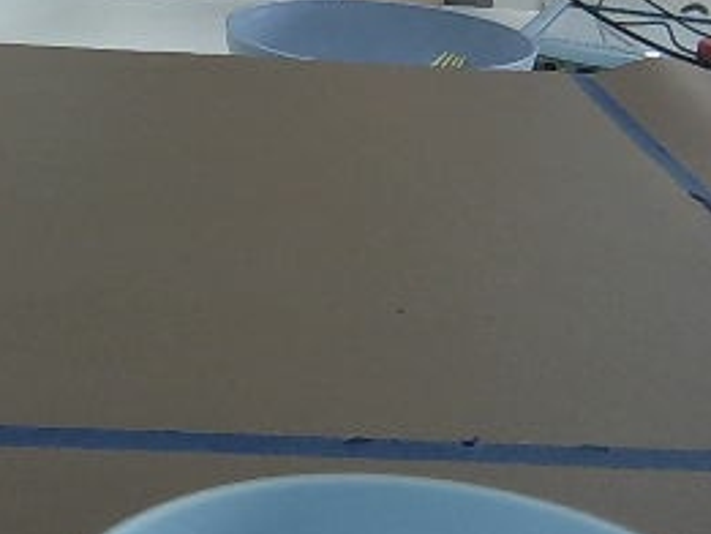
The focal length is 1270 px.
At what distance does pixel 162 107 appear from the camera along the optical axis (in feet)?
1.929

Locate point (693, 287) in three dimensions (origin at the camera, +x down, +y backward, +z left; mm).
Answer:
(7, -446, -116)

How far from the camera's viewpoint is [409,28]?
0.874 metres

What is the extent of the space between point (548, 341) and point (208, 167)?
182 millimetres

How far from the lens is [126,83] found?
0.621 m

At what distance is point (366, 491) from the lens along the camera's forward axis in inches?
7.44

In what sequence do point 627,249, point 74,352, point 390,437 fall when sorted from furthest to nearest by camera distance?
point 627,249 → point 74,352 → point 390,437

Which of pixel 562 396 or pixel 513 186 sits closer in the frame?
pixel 562 396

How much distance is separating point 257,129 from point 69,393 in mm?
252

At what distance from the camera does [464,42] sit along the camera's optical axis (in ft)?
2.822

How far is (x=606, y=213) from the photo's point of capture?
0.507 m

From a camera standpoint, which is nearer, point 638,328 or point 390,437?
point 390,437

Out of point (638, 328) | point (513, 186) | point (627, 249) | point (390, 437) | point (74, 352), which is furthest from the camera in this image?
point (513, 186)

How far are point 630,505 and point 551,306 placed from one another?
0.369 feet

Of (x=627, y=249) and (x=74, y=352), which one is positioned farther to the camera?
(x=627, y=249)

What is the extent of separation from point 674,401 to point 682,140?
0.868 feet

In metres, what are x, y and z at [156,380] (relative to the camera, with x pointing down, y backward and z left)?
(0.031, -0.352, 0.055)

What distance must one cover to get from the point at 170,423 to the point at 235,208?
16.0 cm

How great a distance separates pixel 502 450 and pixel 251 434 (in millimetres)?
65

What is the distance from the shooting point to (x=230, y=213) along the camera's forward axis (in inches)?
18.57

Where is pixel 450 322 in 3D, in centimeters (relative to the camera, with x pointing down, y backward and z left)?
(1.7, -40.3, -3.0)

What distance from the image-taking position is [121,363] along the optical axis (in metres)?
0.358

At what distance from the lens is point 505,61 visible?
0.830 meters
